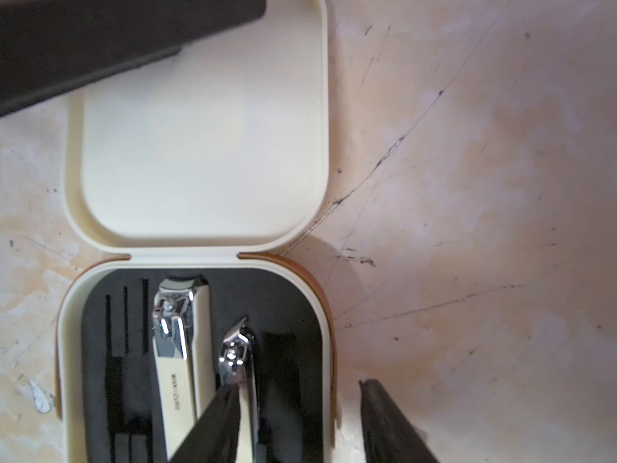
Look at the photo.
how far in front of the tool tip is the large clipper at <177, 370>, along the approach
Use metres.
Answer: 0.009 m in the pointing direction.
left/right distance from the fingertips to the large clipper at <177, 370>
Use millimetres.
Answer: I'd say 43 mm to the left.
